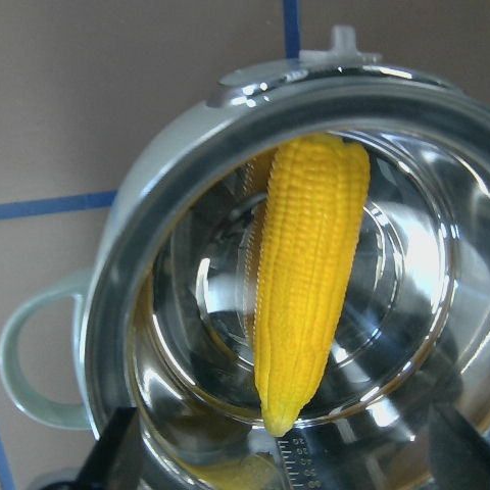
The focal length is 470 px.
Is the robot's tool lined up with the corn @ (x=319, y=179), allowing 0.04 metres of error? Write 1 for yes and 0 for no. 0
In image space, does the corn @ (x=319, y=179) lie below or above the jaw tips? In the picture, the corn @ (x=319, y=179) is above the jaw tips.
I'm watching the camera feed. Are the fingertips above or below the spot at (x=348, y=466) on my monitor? The fingertips appear above the spot at (x=348, y=466) in the image.
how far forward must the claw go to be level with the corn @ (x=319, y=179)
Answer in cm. 7.4 centimetres from the fingertips.
